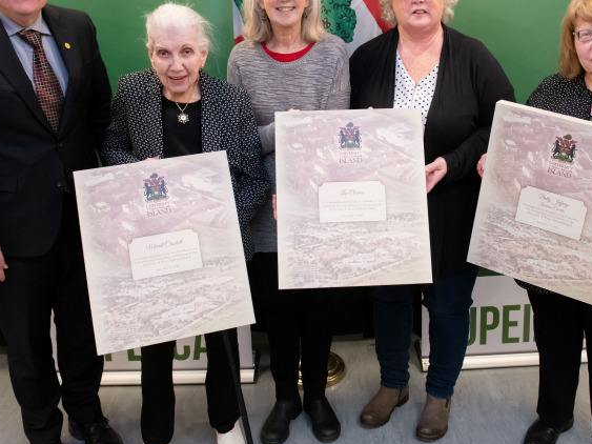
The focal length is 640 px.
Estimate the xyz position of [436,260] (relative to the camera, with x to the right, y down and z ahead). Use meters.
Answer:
(0.51, 0.14, 2.35)

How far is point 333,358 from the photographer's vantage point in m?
3.17

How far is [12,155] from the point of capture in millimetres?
2041

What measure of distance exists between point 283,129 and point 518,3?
1.40 meters

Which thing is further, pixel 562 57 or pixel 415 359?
pixel 415 359

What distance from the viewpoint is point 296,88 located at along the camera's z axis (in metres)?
2.20

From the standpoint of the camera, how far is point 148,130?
204 cm

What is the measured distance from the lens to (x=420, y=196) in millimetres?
2075

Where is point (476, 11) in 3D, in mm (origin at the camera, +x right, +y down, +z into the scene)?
(786, -916, 2753)

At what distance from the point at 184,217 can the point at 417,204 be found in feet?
2.44

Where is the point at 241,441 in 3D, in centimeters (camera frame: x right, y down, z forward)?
(-21, 83, 249)

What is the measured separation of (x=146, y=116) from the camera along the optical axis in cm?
205

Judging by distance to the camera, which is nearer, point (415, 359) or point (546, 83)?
point (546, 83)

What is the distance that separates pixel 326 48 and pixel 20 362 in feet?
5.01

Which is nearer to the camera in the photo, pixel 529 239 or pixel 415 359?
pixel 529 239

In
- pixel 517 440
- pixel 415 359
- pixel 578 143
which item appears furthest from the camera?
pixel 415 359

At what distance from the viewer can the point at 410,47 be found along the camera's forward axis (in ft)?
7.41

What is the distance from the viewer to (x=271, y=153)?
2.26 m

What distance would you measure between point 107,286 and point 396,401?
53.6 inches

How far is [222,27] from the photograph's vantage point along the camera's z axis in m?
2.71

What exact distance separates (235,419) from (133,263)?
2.76 feet

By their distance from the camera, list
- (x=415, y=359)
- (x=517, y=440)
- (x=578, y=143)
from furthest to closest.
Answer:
(x=415, y=359) → (x=517, y=440) → (x=578, y=143)

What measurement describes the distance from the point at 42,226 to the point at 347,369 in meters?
1.63
